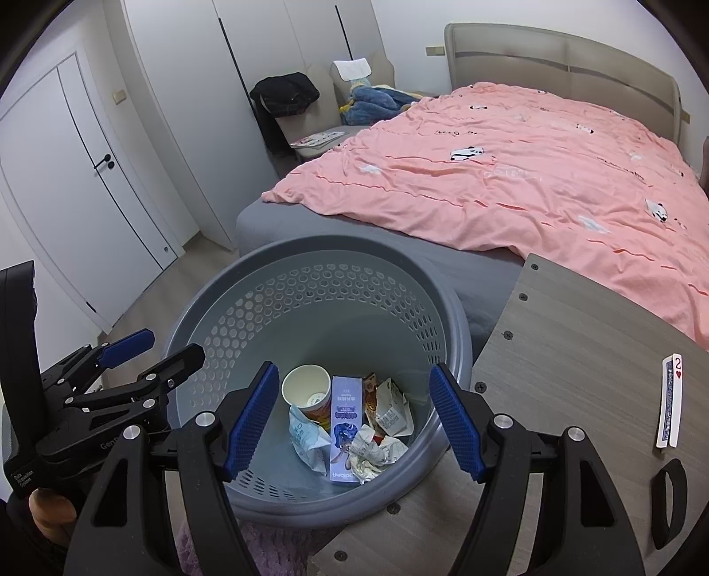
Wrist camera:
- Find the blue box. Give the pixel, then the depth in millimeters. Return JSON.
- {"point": [344, 426], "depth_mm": 339}
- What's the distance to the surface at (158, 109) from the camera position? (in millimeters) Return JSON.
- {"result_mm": 846}
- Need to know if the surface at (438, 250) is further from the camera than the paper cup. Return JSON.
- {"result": true}
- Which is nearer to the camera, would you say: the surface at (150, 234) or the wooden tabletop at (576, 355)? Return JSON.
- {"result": "wooden tabletop at (576, 355)"}
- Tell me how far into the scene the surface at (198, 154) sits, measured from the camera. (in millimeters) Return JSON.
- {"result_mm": 1144}
